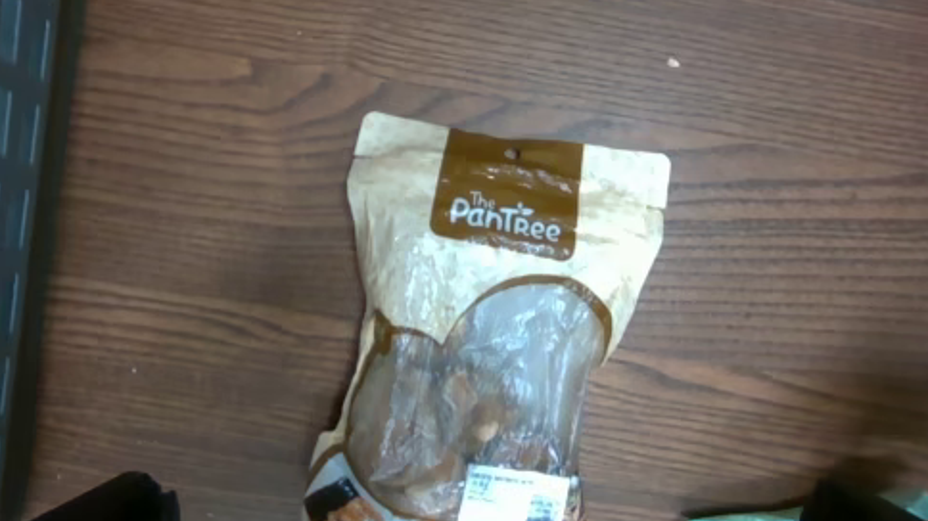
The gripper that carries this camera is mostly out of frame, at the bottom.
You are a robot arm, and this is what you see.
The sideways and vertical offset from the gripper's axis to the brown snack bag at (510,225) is 1.9 cm to the right and 3.0 cm down.
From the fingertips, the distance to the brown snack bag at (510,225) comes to 21.4 cm.
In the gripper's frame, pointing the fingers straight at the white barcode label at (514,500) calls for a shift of 2.0 cm to the right and 14.6 cm down.
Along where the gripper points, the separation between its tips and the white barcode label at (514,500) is 15.0 cm.
